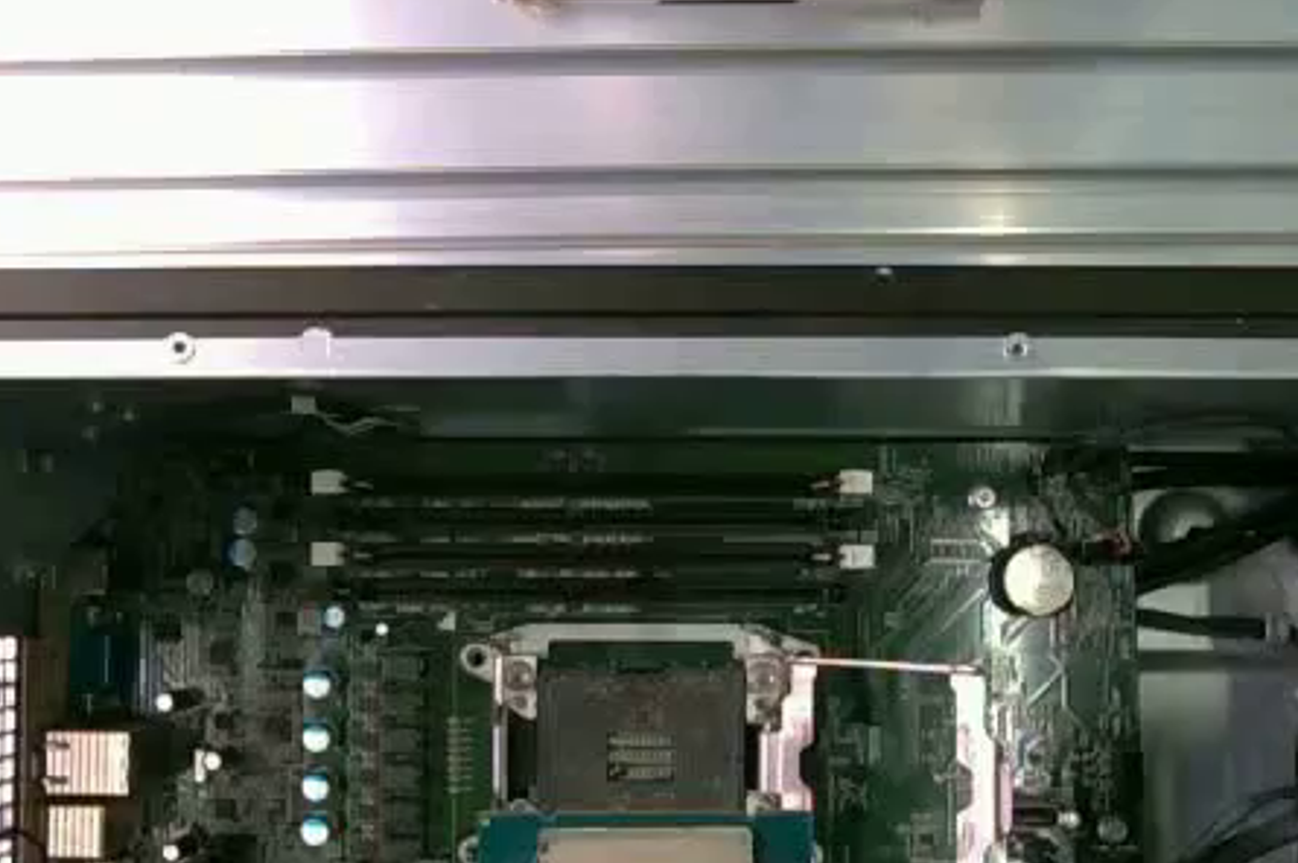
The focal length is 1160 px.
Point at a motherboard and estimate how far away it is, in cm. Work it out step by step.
Location: (360, 639)
Endpoints: (130, 741), (1136, 772)
Span in the image = √((1136 − 130)² + (772 − 741)²) = 1006 px
Physical span ≈ 28.1 cm
Distance from the camera = focal length × physical span ÷ span in the image = 1160 × 28.1 ÷ 1006 = 32.4 cm
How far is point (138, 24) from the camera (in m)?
0.37
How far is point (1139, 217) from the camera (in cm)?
36.1
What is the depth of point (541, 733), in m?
0.33
